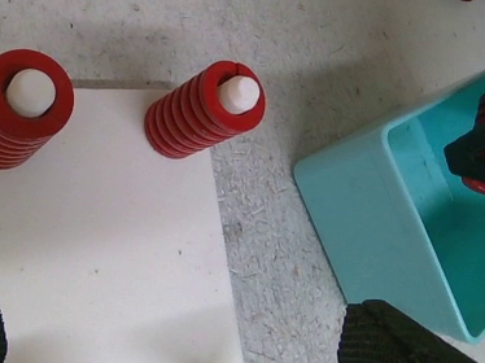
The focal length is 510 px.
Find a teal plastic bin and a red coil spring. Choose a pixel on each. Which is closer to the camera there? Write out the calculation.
Teal plastic bin: at (427, 245), depth ~ 23.0 cm
Red coil spring: at (187, 122), depth ~ 20.4 cm
Depths: 20.4 < 23.0
Answer: red coil spring
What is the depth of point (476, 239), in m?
0.32
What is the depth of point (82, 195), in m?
0.21
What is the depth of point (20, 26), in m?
0.23
